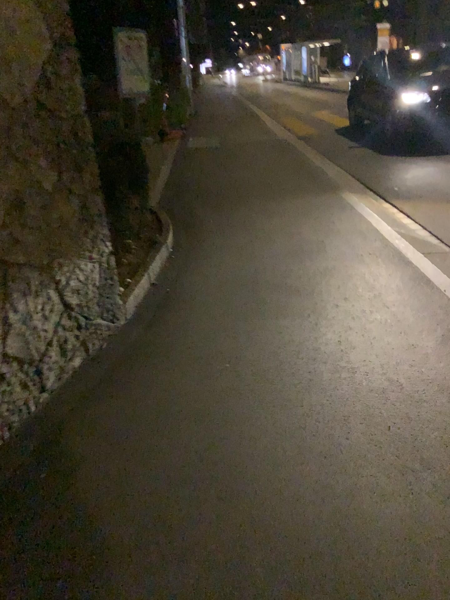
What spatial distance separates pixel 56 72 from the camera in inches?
92.4

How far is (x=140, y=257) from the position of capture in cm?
403

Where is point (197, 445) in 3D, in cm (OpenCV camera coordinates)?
(-11, 63, 206)

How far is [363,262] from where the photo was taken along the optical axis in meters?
3.98

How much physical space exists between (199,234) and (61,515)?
3.33 meters

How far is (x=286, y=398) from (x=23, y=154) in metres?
1.61

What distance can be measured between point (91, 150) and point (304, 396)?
174cm

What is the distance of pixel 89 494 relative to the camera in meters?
1.84

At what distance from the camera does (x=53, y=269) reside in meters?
2.42

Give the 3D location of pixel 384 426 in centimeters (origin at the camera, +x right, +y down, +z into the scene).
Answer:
(68, 57, 212)

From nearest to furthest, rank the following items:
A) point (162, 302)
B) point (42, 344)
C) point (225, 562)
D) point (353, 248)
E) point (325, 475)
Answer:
point (225, 562), point (325, 475), point (42, 344), point (162, 302), point (353, 248)

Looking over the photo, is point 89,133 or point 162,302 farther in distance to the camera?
point 162,302

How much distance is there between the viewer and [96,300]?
2.83m

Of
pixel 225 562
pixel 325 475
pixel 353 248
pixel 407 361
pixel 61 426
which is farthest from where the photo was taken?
pixel 353 248

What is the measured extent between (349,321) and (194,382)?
1097 mm

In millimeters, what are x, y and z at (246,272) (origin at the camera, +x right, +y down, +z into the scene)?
(171, -167, 3869)

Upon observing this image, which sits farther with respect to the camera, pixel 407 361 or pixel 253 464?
pixel 407 361

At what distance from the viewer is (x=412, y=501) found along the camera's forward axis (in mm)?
1750

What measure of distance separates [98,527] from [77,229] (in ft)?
4.85

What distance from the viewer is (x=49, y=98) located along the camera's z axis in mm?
2316

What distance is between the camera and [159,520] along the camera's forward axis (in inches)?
67.6

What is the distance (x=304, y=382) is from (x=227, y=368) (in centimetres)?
41
